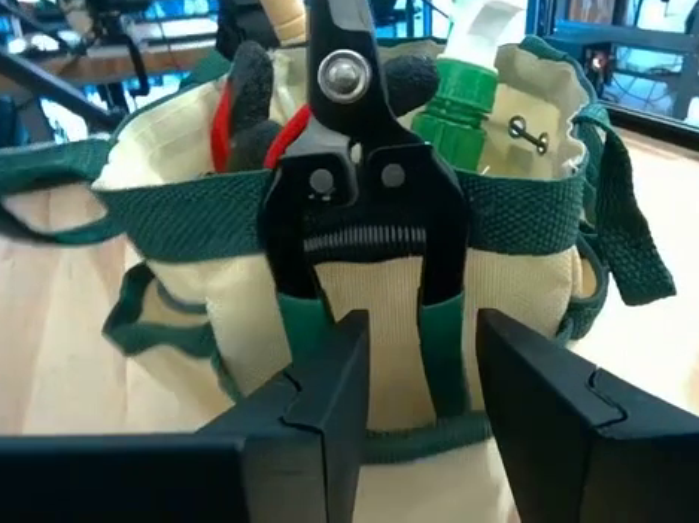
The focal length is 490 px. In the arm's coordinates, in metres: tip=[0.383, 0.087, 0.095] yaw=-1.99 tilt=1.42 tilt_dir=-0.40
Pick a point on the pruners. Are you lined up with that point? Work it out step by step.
Pruners: at (361, 210)
Spot straight below the gripper: (434, 348)
Error right in the image ≈ -0.012 m
Error up in the image ≈ 0.011 m
Image right, in the arm's axes = (cos(yaw), sin(yaw)) = (cos(-1.99), sin(-1.99)) = (-0.407, -0.913)
Image up, in the arm's axes = (-sin(yaw), cos(yaw)) = (0.913, -0.407)
Move = error right × image right + error up × image up = -0.012 × (-0.407, -0.913) + 0.011 × (0.913, -0.407) = (0.015, 0.006) m
New position = tip + move = (0.383, 0.087) + (0.015, 0.006) = (0.398, 0.093) m
Length of the move = √(0.015² + 0.006²) = 0.016 m
Lined up (within 0.02 m)? 0.016 < 0.02, so yes
